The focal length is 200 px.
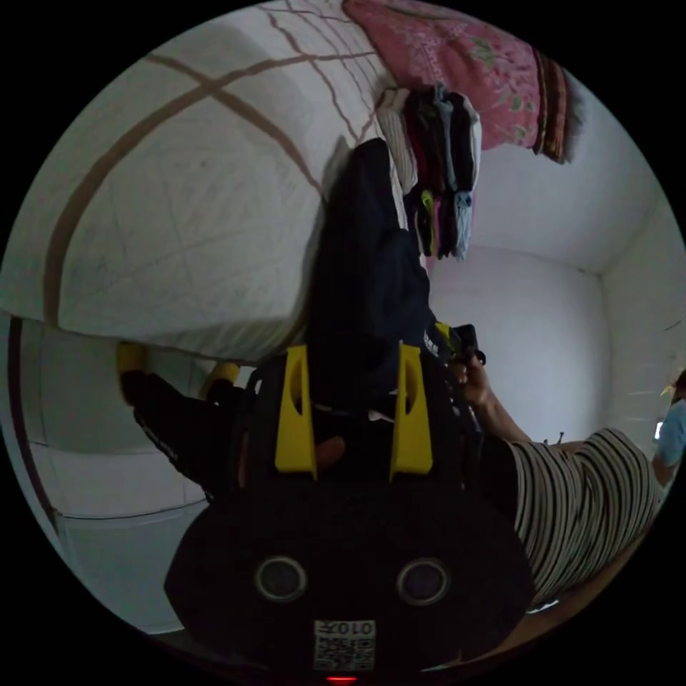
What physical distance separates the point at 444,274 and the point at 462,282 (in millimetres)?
268

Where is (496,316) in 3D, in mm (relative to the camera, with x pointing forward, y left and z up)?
(2072, -1880, 409)

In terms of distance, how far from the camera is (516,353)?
191.2 centimetres

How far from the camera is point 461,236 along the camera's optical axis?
2.890ft

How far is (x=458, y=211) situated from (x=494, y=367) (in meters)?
2.02

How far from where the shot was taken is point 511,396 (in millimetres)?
1879

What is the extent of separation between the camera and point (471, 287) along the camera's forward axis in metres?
2.26

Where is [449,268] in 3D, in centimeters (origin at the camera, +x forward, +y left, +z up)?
(242.1, -141.1, 110.8)

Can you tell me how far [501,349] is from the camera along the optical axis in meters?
2.01

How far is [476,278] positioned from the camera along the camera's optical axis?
223.7cm

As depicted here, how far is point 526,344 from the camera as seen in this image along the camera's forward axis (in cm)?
185.8

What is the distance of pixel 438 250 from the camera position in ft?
3.48

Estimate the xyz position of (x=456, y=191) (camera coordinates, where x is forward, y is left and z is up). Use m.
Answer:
(0.609, -0.465, 0.661)

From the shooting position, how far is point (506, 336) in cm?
198.8
